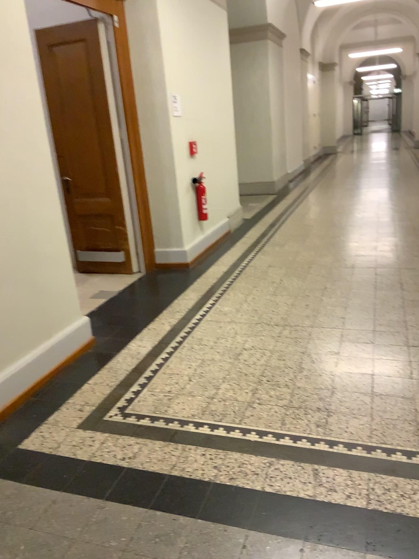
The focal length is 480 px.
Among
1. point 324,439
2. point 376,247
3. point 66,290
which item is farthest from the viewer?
point 376,247

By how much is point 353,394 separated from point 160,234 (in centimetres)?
297

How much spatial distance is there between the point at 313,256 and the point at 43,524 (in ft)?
11.9

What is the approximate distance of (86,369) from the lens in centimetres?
300

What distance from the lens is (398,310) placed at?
3.43 metres

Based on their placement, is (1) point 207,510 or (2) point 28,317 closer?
(1) point 207,510

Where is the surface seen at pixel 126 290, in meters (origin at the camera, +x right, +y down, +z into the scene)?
(-0.76, 0.10, 4.39)

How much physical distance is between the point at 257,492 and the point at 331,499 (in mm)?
282

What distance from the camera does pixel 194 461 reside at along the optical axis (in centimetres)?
211

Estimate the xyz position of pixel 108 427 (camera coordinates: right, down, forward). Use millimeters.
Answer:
(-500, 737, 2394)

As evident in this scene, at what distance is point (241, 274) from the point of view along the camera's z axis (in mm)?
4516

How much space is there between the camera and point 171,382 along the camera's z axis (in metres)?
2.77

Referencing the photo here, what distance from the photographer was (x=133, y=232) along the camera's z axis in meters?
4.75

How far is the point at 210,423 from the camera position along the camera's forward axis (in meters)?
2.37

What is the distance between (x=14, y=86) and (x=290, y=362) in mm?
2244

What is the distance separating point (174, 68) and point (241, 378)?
341 cm

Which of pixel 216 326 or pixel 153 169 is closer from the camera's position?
pixel 216 326

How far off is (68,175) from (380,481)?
4.06 meters

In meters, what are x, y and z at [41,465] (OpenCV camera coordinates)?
(-0.75, 0.83, 2.15)

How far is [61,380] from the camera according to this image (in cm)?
288

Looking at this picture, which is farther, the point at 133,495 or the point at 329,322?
the point at 329,322

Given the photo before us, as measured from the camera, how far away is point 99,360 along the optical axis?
3.11m

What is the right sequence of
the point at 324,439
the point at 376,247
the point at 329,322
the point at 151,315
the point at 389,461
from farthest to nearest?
the point at 376,247 > the point at 151,315 > the point at 329,322 > the point at 324,439 > the point at 389,461
